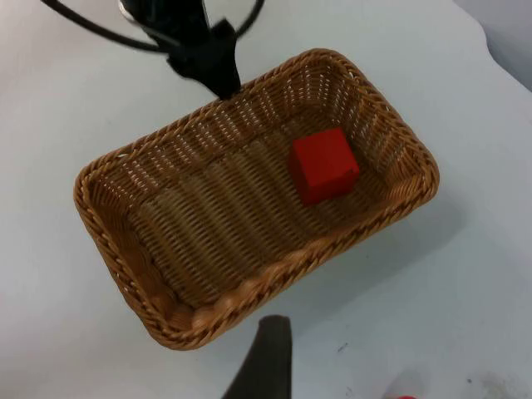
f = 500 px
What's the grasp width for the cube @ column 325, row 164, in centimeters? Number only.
6.5
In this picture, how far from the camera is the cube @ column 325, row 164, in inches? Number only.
18.4
